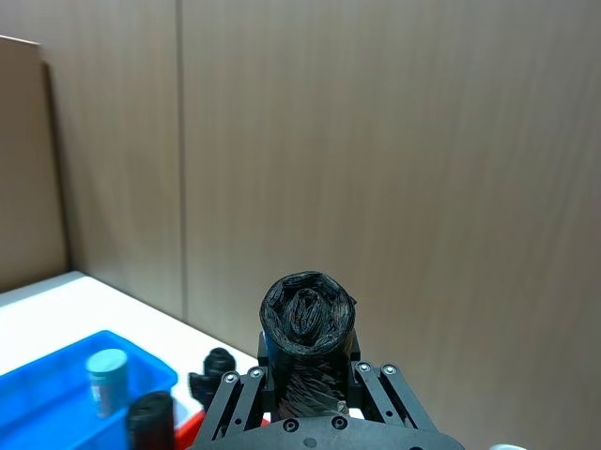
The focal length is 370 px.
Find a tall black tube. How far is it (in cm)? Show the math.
Position in the image: (307, 311)
Endpoints: (266, 347), (352, 340)
Size in pixels = √((352 - 266)² + (347 - 340)²) = 86 px
Physical size ≈ 3.0 cm
Depth = focal length × physical size / size in pixels = 370 × 3.0 / 86 = 12.9 cm
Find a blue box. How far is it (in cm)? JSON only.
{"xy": [49, 410], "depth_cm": 50.5}
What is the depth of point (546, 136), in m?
0.358
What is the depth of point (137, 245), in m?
0.763
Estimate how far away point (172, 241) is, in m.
0.704
